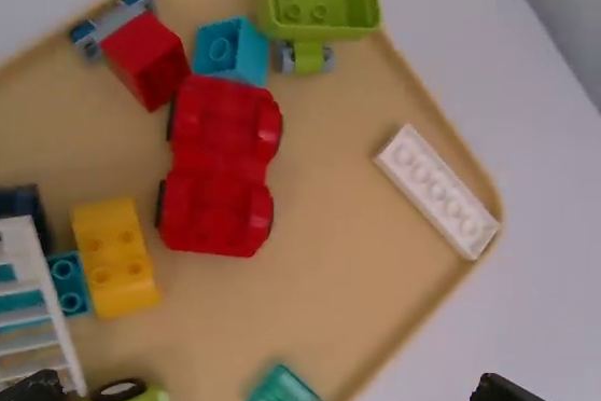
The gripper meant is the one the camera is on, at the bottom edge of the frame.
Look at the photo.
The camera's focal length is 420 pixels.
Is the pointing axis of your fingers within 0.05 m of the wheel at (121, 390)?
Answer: no
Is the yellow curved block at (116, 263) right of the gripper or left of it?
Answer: left
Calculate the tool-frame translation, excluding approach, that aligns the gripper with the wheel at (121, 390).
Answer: 7.7 cm to the left; 9.4 cm down
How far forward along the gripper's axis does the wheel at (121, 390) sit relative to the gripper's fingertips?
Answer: 9.4 cm
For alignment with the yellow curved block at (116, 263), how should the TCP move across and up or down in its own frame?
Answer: 7.6 cm to the left; 3.0 cm down
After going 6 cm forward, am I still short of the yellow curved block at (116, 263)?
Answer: yes
